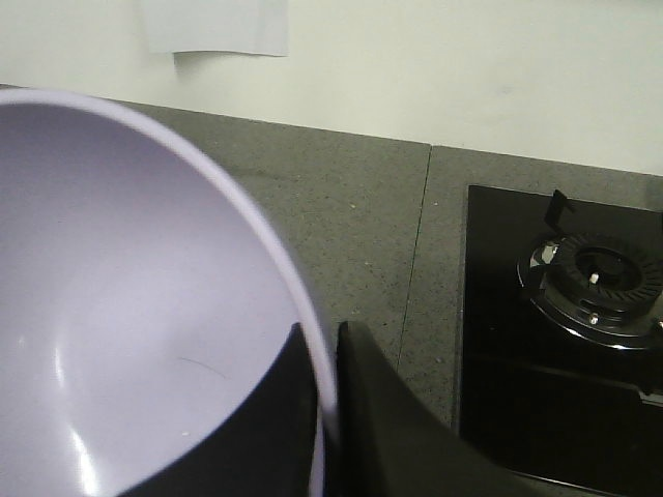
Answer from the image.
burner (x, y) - (596,275)
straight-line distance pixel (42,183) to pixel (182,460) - 103 millimeters
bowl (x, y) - (124,311)
